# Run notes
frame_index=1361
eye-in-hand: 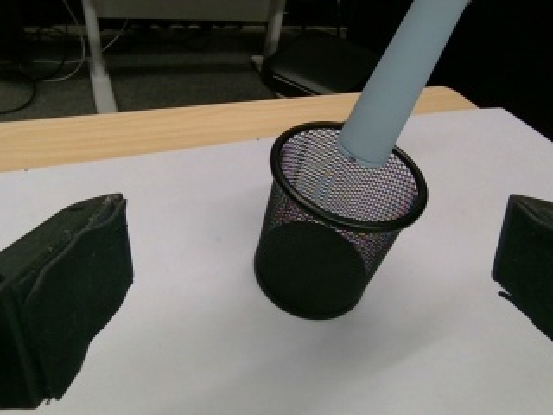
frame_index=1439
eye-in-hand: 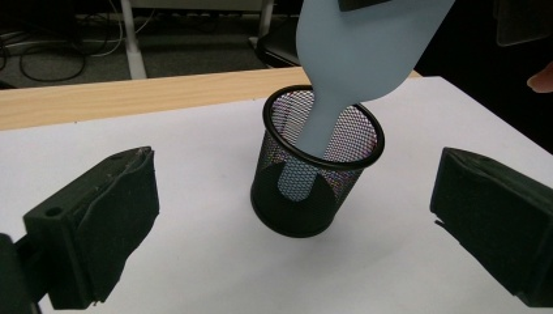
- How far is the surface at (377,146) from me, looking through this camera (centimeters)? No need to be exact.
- 20 cm.
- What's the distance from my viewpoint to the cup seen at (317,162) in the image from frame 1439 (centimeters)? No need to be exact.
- 17 cm.
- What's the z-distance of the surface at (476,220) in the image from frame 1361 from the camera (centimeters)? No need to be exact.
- 35 cm.
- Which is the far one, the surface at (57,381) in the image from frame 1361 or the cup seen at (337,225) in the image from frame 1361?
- The cup seen at (337,225) in the image from frame 1361.
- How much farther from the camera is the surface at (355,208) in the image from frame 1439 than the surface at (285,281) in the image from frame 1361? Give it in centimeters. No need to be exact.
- 5 cm.
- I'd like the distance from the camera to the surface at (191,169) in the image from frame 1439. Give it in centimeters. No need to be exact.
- 27 cm.
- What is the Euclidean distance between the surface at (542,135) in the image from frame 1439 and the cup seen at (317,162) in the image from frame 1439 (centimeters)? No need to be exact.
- 74 cm.
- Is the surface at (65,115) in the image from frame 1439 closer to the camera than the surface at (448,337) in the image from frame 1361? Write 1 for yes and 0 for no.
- 0
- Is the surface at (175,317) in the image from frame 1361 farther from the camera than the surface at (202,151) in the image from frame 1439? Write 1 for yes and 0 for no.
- 0
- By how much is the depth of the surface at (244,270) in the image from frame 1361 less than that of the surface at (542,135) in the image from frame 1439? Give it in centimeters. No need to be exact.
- 37 cm.
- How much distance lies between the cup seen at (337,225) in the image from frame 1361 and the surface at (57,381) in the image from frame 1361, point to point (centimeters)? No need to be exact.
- 13 cm.
